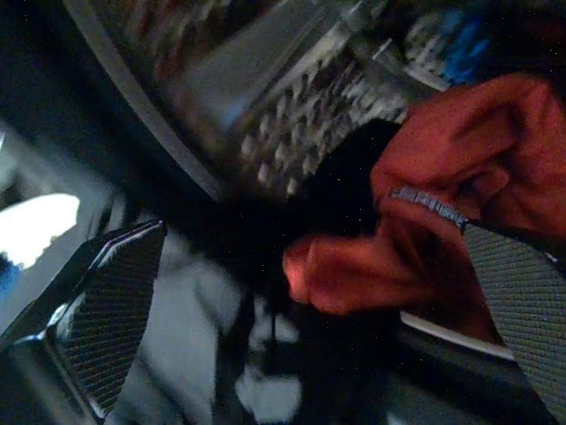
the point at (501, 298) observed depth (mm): 87
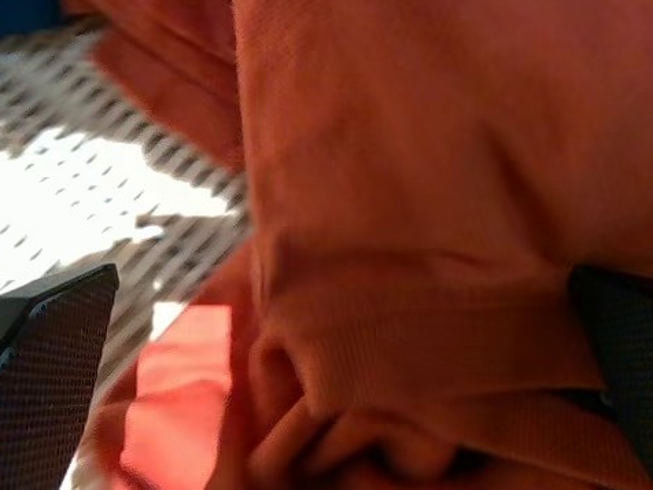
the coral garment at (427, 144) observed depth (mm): 95
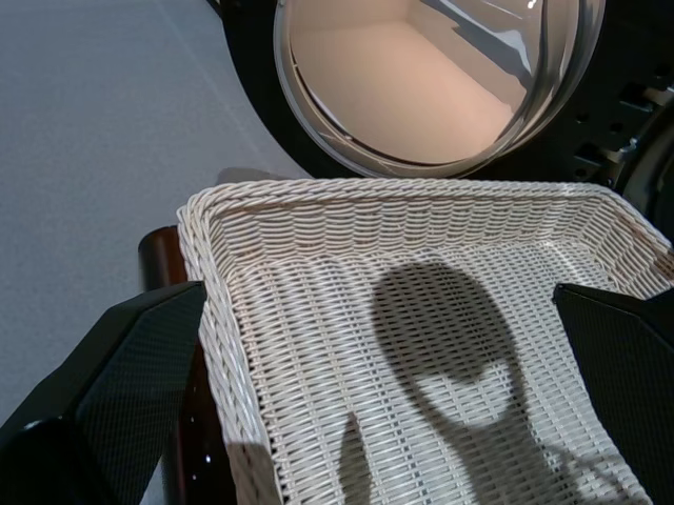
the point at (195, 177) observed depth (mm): 756
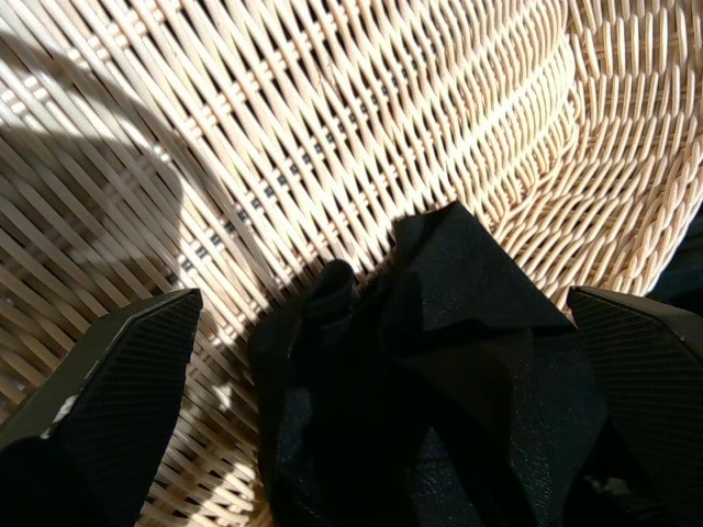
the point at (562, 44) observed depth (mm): 196
